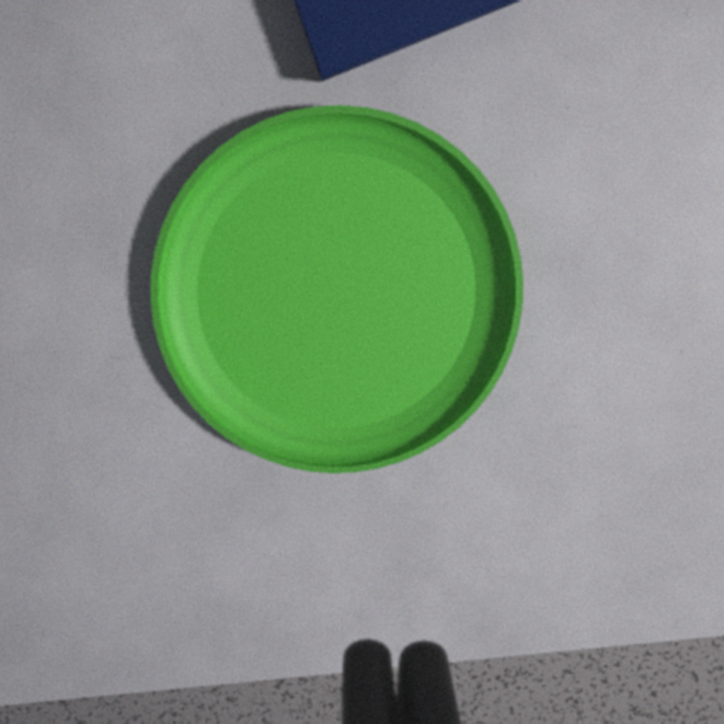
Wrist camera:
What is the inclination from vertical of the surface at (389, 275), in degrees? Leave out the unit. 90
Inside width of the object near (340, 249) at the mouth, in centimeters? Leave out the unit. 18.8
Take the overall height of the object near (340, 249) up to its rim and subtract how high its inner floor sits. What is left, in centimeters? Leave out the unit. 1.3
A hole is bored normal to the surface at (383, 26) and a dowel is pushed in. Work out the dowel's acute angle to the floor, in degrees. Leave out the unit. 90
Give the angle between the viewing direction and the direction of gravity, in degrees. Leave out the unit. 16
